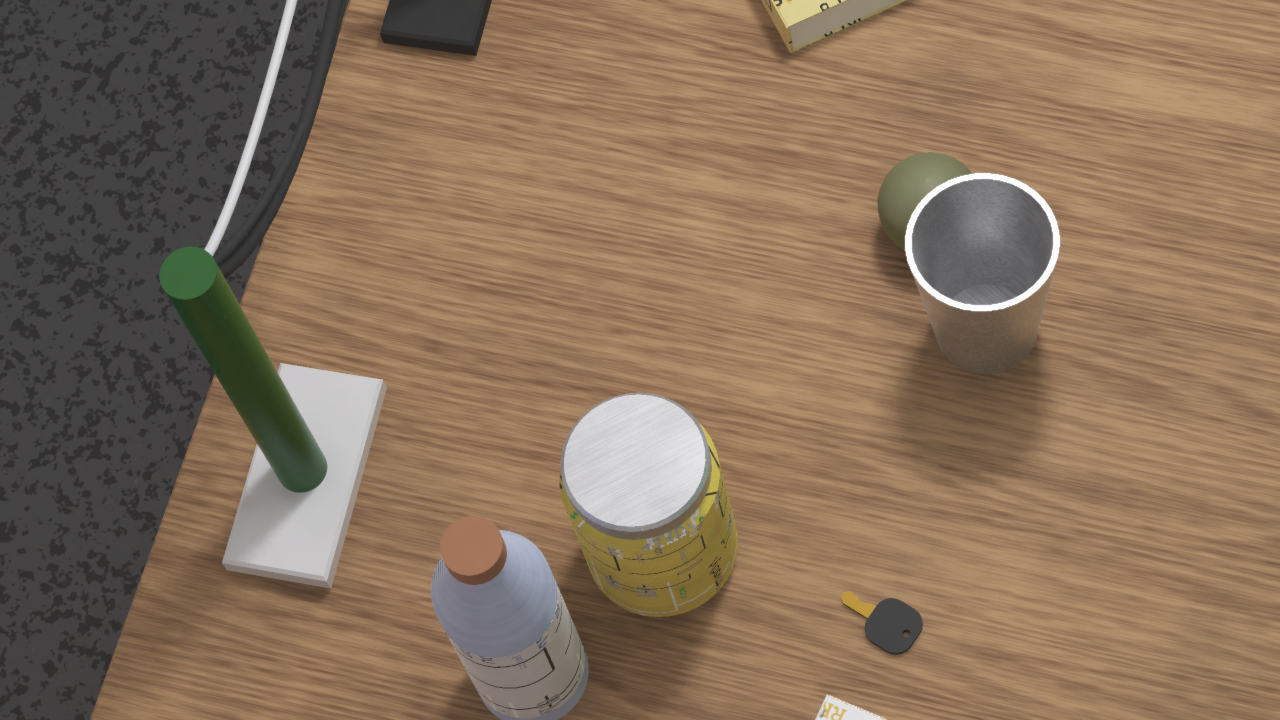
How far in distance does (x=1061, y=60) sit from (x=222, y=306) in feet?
1.74

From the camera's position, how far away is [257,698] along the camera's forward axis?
1646 mm

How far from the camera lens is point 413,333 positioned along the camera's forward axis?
1723 millimetres

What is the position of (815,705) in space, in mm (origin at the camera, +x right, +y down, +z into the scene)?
(91, 179, 1606)

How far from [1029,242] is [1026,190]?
44 millimetres

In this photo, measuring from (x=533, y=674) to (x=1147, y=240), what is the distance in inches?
16.61

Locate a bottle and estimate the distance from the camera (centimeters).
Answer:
(508, 622), 149.4 centimeters

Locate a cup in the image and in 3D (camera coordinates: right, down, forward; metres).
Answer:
[983, 264], at (0.185, -0.051, 1.671)

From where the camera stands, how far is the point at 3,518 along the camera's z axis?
2.73m

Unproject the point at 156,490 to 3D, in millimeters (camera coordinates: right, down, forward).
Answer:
(-424, 114, 2722)

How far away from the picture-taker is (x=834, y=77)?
1757 mm

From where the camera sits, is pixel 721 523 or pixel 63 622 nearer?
pixel 721 523

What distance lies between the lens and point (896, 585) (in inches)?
64.09

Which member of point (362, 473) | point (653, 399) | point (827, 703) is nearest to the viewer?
point (827, 703)

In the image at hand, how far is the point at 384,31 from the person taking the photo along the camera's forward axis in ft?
5.87

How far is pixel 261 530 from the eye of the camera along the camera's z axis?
166.9 centimetres

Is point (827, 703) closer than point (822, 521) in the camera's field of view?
Yes

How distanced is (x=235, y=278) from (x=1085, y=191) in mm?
1250

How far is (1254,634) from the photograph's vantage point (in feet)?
5.23
